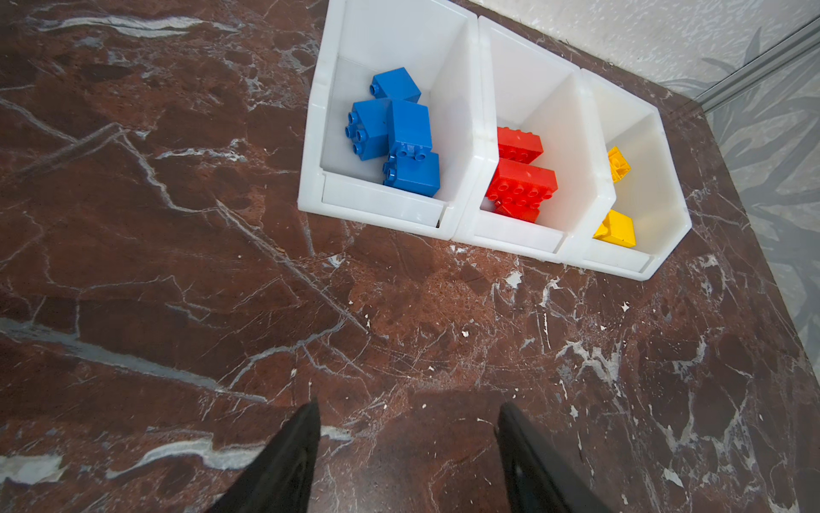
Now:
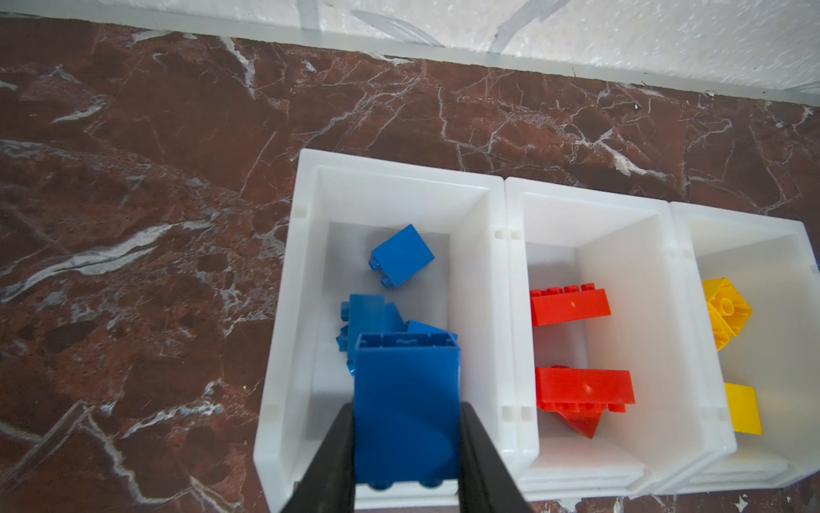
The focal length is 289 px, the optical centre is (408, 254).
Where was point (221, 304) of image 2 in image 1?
[246, 88]
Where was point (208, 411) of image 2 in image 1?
[233, 158]
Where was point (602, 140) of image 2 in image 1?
hidden
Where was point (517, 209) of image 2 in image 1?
[486, 35]
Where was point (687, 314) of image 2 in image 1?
[589, 126]
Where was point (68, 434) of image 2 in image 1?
[104, 144]
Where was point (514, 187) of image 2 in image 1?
[484, 23]
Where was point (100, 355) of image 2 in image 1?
[135, 95]
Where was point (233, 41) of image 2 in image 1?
out of view
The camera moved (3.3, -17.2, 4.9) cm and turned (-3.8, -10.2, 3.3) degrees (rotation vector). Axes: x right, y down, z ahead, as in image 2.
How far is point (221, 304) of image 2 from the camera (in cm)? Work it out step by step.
In image 1: (246, 88)
Lens distortion: small, but non-square pixels can throw off triangulation
Estimated depth ≈ 20.4 cm
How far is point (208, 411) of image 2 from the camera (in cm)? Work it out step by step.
In image 1: (233, 158)
Lens distortion: small, but non-square pixels can throw off triangulation
Estimated depth ≈ 18.7 cm
